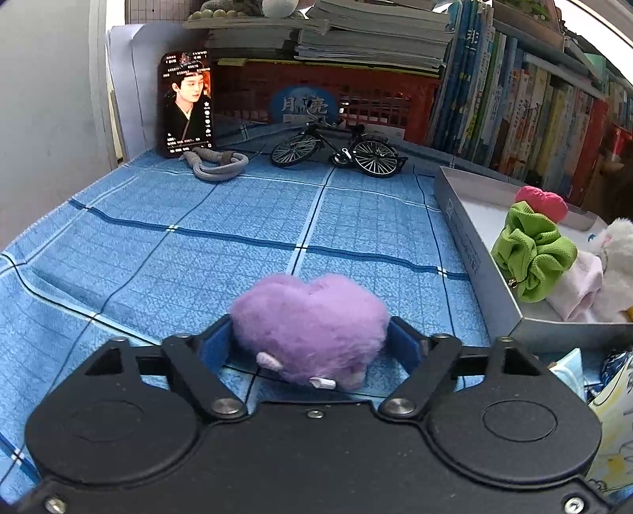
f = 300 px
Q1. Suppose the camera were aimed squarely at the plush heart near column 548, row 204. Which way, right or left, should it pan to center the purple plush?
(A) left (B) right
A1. A

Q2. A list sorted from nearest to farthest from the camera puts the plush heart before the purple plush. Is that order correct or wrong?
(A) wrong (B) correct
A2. A

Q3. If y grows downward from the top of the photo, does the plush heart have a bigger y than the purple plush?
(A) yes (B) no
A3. B

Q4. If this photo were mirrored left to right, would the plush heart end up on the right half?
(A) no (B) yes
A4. A

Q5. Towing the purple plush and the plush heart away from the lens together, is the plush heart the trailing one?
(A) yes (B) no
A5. B

